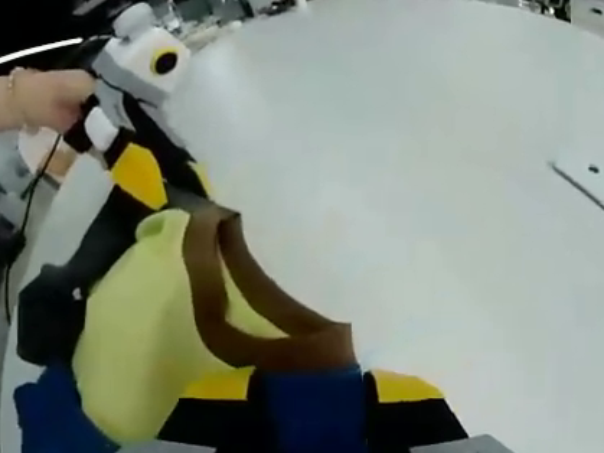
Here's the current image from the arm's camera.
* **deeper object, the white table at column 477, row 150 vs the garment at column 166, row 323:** the white table
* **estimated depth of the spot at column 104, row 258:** 195 millimeters
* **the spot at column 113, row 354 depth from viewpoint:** 104 millimeters
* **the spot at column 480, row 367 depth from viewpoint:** 104 millimeters
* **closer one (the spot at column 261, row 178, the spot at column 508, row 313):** the spot at column 508, row 313
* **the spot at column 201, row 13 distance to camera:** 4637 millimeters
